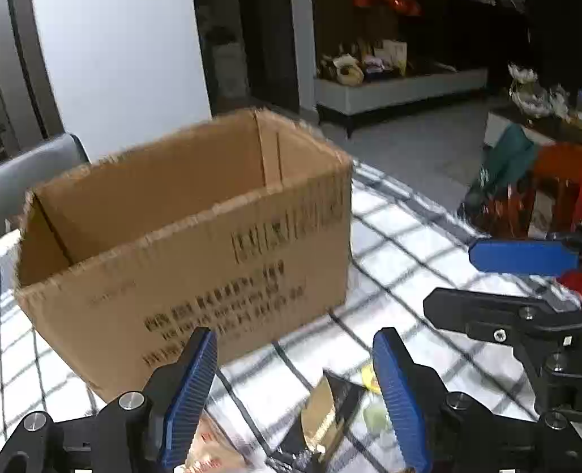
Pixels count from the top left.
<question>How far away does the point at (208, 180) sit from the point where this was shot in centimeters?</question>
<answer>about 33.6 centimeters</answer>
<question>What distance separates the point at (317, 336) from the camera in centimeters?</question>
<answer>about 29.8 centimeters</answer>
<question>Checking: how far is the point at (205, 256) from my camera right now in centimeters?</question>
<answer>about 20.1 centimeters</answer>
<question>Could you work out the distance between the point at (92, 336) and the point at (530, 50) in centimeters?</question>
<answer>about 484.5 centimeters</answer>
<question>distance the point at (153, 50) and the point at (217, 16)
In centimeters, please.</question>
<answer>about 240.6 centimeters</answer>
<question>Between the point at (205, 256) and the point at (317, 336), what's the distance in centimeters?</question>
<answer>about 14.4 centimeters</answer>
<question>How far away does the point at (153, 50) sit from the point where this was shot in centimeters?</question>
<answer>about 110.7 centimeters</answer>
